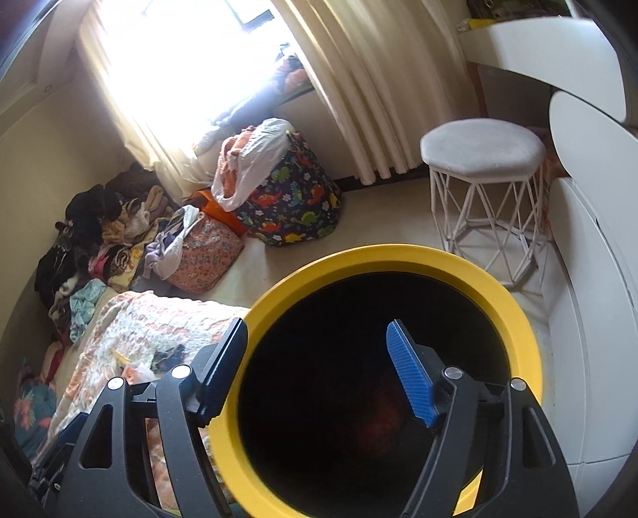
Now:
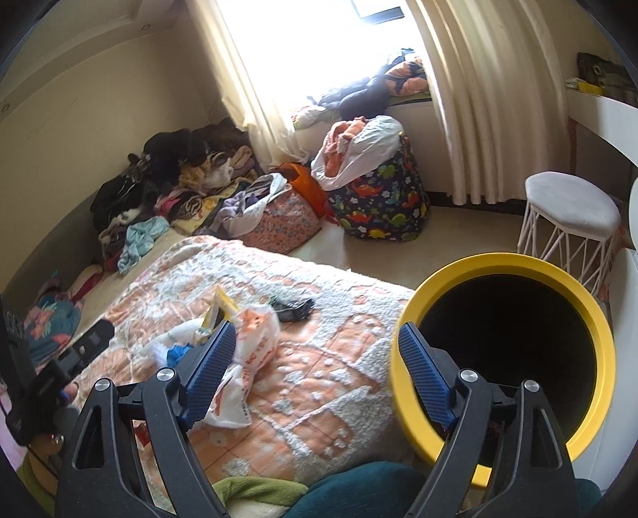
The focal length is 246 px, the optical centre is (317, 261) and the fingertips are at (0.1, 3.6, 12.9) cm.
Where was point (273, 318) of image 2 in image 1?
[145, 372]
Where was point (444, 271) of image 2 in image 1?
[276, 289]
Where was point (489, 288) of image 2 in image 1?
[353, 290]
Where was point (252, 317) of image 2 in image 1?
[129, 375]
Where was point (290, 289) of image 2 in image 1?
[170, 337]
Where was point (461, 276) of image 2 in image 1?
[301, 290]
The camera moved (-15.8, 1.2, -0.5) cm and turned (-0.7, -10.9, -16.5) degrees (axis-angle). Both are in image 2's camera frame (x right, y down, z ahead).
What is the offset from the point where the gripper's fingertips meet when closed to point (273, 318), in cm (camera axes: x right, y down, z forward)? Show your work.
In image 1: (145, 372)
Lens distortion: too large to triangulate
Depth ≈ 27.3 cm
Right of the camera ≈ -5.0 cm
Down from the camera ≈ 6.5 cm
Offset = (right, down, depth) − fingertips = (-5.0, 6.5, 27.3) − (0.1, 3.6, 12.9) = (-5.1, 2.9, 14.4) cm
Between the fingers? no
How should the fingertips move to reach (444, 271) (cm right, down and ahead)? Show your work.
In image 1: (276, 289)
Lens distortion: too large to triangulate
Depth ≈ 26.0 cm
Right of the camera ≈ 14.9 cm
Down from the camera ≈ 1.1 cm
Offset = (right, down, depth) − fingertips = (14.9, 1.1, 26.0) − (0.1, 3.6, 12.9) = (14.8, -2.5, 13.1) cm
Between the fingers? no
